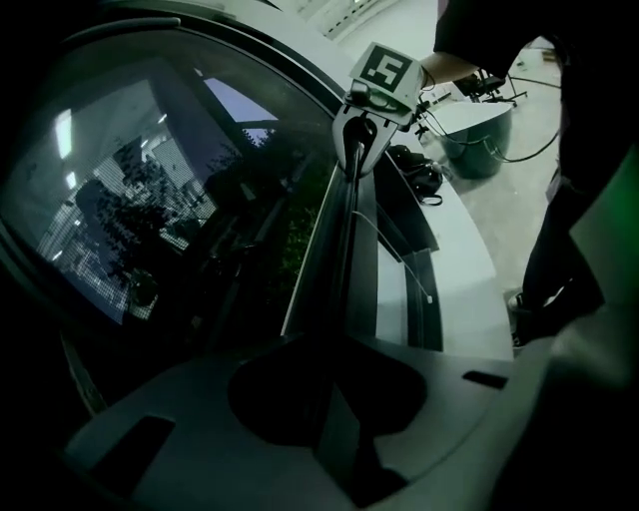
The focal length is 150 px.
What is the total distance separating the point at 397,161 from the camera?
833mm

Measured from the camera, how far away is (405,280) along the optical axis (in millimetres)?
738

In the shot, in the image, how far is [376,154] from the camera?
0.20 metres

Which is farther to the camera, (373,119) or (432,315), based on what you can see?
(432,315)

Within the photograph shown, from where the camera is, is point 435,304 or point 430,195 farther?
point 430,195

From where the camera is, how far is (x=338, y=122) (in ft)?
0.63

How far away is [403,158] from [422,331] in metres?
1.02

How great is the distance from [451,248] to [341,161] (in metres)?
0.80

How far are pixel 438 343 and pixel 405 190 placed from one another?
0.66 meters

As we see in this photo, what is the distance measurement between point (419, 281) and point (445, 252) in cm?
22.6

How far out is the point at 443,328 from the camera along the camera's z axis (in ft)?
1.73

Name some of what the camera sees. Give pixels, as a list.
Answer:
- bar (344,231)

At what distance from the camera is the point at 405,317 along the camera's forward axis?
0.64m

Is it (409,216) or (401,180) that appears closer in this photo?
(401,180)

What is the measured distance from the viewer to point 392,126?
167 millimetres

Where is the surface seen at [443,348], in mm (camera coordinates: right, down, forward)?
(528, 403, 485)

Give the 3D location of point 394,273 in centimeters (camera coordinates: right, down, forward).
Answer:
(37.6, 9.2, 73.0)

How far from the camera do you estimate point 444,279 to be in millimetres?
619
